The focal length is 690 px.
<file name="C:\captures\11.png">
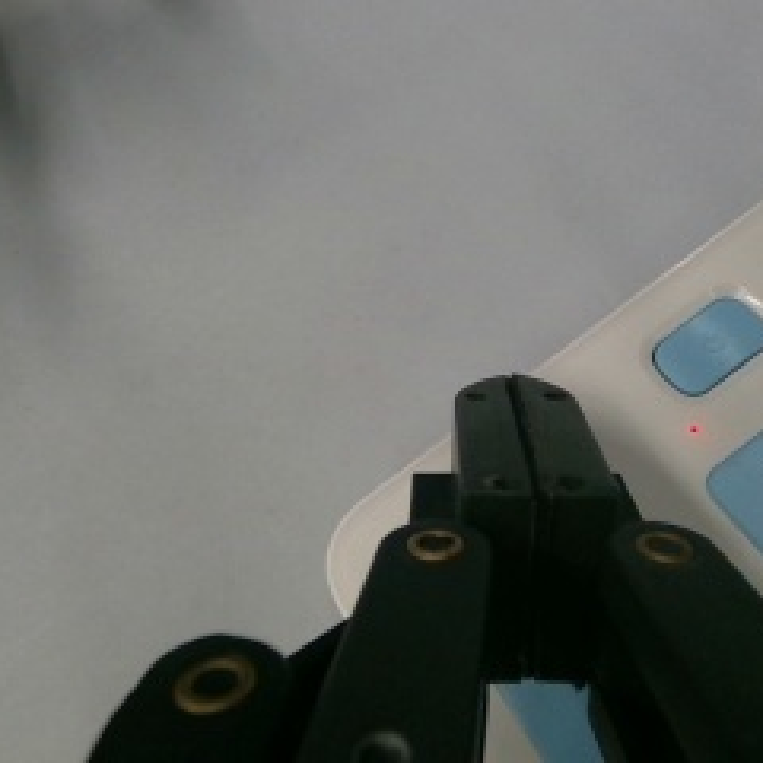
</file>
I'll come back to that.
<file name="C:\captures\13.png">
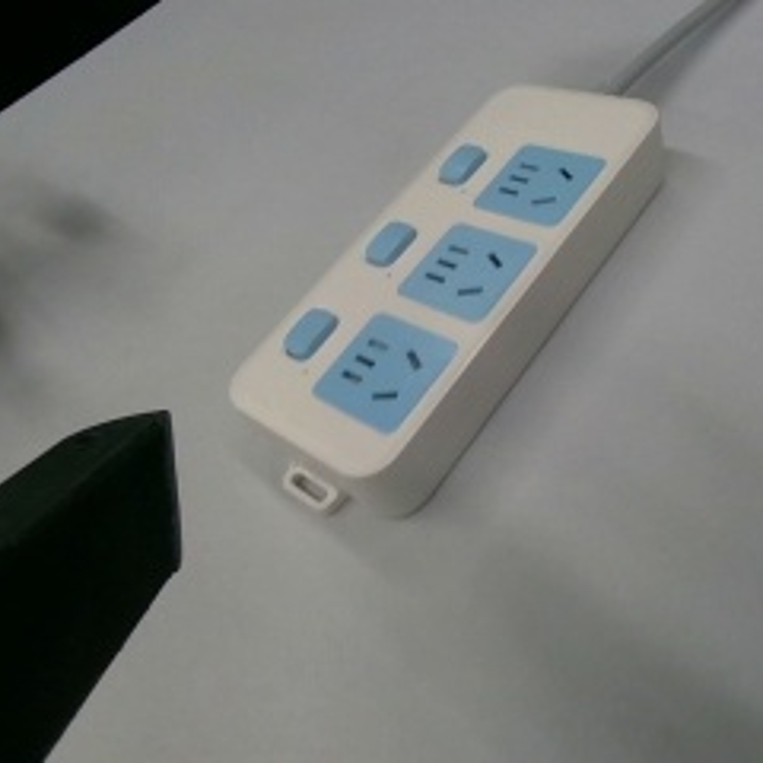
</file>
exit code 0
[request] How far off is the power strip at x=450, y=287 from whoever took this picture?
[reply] 0.215 metres.
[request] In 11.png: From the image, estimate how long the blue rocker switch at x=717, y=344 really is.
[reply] 0.018 metres.
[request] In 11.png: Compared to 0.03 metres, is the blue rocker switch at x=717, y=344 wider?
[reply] No.
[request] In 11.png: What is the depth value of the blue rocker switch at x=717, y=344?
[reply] 0.113 metres.
